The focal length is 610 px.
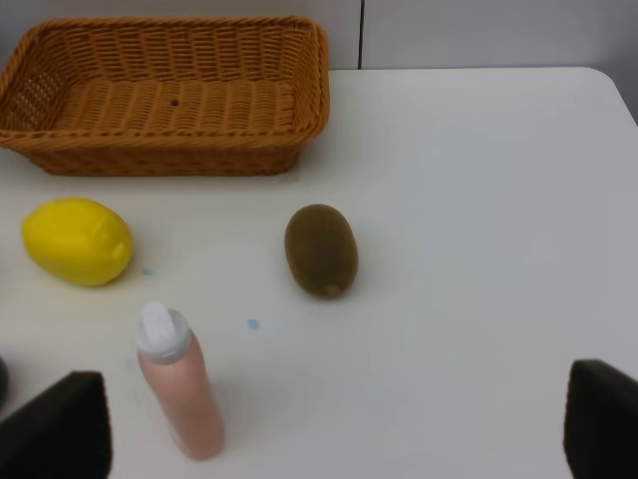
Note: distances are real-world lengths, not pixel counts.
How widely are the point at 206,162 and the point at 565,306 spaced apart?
0.321m

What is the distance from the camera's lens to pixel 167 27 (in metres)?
0.618

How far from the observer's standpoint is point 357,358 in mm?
440

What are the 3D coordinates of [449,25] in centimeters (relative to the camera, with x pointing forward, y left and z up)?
(66.6, -13.7, 23.6)

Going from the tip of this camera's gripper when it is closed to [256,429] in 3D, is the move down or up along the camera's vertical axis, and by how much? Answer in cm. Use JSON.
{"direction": "down", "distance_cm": 9.3}

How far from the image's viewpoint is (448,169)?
1.906ft

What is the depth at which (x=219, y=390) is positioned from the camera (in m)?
0.417

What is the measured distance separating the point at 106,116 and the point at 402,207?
31.0 centimetres

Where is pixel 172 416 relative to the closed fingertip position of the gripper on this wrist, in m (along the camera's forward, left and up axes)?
(0.212, 0.084, -0.065)

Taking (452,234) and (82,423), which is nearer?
(82,423)

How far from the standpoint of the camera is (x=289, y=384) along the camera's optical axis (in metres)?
0.424

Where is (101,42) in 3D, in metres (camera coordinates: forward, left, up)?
(0.626, 0.227, 0.204)

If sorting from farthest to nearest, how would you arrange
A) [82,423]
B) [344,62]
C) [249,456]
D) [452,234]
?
1. [344,62]
2. [452,234]
3. [249,456]
4. [82,423]

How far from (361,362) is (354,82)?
35.2 cm

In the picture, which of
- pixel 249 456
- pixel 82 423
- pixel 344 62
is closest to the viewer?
pixel 82 423

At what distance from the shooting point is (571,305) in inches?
18.93

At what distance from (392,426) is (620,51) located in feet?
1.765

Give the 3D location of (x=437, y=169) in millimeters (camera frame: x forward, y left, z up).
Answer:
(580, -109, 70)

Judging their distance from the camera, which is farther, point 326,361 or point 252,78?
point 252,78

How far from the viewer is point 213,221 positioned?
20.44 inches

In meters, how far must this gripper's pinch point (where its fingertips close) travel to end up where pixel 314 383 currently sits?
0.313

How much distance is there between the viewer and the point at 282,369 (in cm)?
43.1

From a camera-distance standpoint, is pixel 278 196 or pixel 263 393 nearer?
pixel 263 393

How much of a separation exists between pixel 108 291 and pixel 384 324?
0.212m

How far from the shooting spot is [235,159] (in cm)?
53.1

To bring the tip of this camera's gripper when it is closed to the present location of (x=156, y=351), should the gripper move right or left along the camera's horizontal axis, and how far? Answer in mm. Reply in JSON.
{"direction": "left", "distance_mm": 84}

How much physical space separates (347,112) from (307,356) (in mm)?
296
